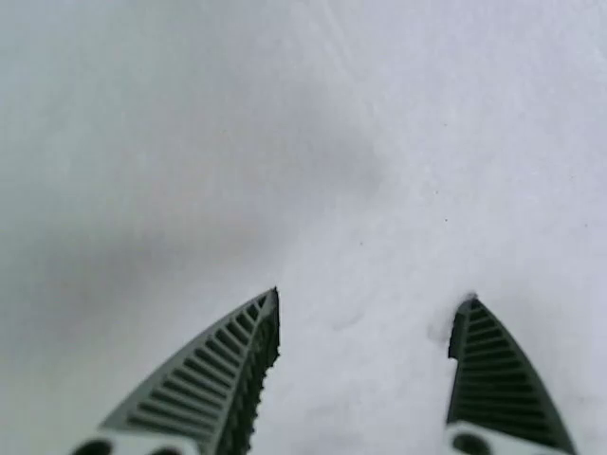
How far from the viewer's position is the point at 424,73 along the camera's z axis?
178mm

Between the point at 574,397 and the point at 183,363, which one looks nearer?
the point at 183,363

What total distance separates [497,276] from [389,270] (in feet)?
0.149

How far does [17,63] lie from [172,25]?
2.39 inches

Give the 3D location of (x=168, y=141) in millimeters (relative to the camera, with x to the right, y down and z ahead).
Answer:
(-53, -34, 168)

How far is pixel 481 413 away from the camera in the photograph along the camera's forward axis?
0.086m

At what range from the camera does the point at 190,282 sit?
0.166m

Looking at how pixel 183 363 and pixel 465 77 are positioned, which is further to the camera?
pixel 465 77

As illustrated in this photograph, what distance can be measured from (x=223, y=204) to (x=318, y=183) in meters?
0.039

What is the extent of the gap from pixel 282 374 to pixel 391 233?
0.229 ft

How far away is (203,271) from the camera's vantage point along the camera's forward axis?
16.7 cm

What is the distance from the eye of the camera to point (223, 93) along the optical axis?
0.171 meters

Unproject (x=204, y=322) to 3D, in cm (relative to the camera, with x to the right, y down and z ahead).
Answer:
(-3.8, 3.7, 16.6)

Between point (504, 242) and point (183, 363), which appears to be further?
point (504, 242)

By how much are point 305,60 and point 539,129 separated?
3.99 inches

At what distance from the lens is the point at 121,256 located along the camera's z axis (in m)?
0.165

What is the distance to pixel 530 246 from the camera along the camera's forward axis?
17.8cm

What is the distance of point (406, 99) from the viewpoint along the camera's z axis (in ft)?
0.578

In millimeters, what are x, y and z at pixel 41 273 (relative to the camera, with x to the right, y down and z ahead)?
(-99, 17, 162)

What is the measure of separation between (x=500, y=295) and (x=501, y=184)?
0.046 metres

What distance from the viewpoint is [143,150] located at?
167 mm
